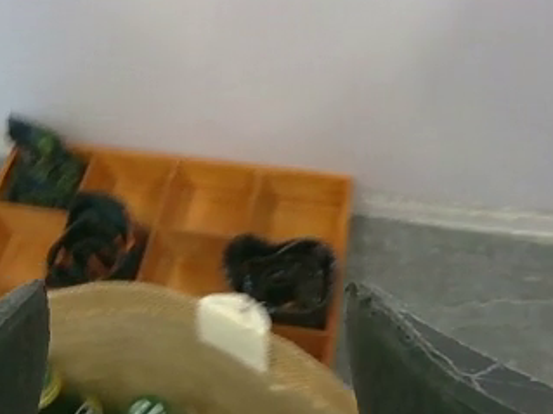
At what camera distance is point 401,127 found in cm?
61.4

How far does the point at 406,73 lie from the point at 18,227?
38.9cm

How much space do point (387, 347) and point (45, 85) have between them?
2.005 feet

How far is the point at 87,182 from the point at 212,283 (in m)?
0.16

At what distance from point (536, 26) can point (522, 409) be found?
0.49m

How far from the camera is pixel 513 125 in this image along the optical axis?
594 millimetres

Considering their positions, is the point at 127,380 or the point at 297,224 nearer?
the point at 127,380

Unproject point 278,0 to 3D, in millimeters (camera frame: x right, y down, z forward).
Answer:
(0, -161, 536)

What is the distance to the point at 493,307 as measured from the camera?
0.62 metres

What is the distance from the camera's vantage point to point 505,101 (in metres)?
0.58

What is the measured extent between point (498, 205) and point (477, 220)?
0.94 inches

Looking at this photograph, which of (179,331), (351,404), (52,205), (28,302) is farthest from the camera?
(52,205)

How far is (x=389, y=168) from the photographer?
25.82 inches

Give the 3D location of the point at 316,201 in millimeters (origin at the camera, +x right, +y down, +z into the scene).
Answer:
(38, -5, 680)

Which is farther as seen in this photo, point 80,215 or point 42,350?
point 80,215

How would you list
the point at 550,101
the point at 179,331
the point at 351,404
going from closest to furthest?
1. the point at 351,404
2. the point at 179,331
3. the point at 550,101

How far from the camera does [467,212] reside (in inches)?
26.60

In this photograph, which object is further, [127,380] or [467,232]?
[467,232]

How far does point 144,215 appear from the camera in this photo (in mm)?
674

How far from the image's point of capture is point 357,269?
646 millimetres

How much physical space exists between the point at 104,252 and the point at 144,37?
0.19 meters

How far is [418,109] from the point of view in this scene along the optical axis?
23.46 inches

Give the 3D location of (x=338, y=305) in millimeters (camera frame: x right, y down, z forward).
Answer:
(52, 84, 582)
